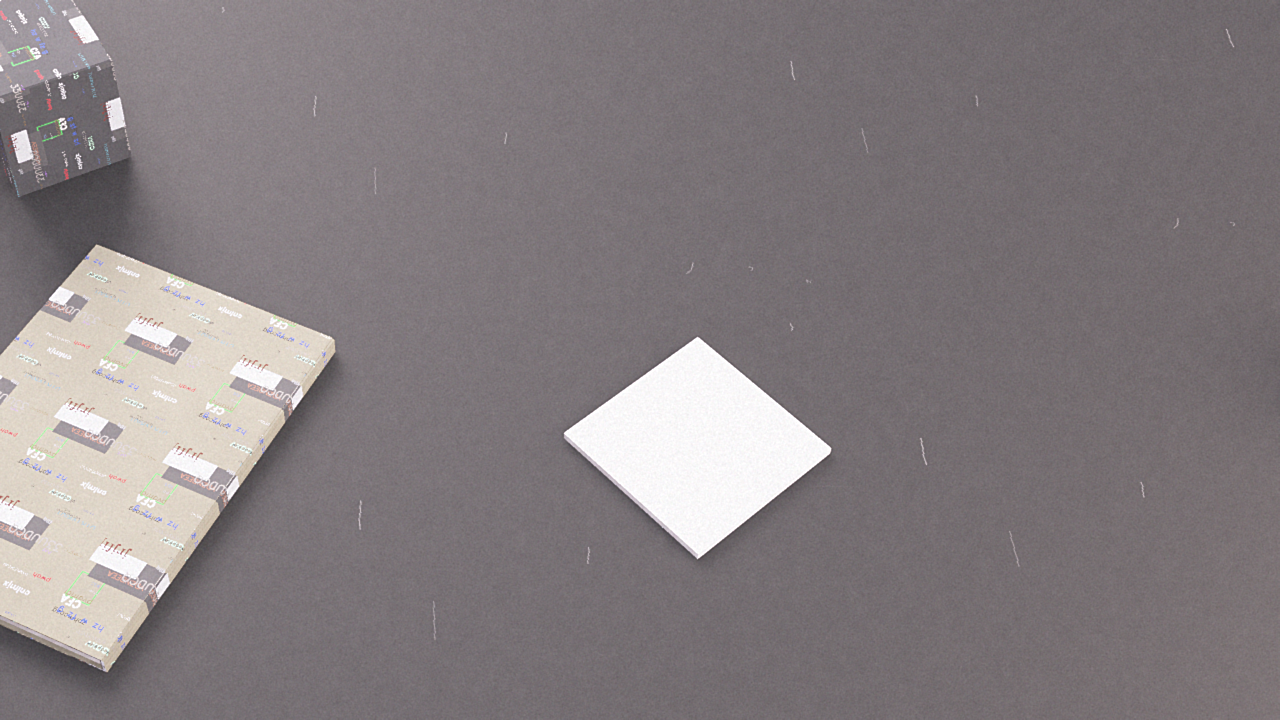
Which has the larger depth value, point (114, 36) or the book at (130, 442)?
point (114, 36)
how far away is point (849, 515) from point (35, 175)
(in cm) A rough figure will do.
~48 centimetres
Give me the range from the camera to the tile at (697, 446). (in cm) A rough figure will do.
~92 centimetres
